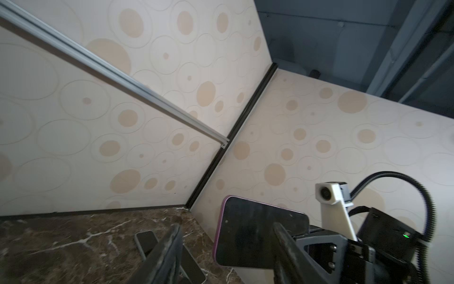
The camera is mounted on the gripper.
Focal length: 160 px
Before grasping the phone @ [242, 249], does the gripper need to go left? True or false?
False.
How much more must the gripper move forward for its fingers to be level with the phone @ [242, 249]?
5.0 centimeters.
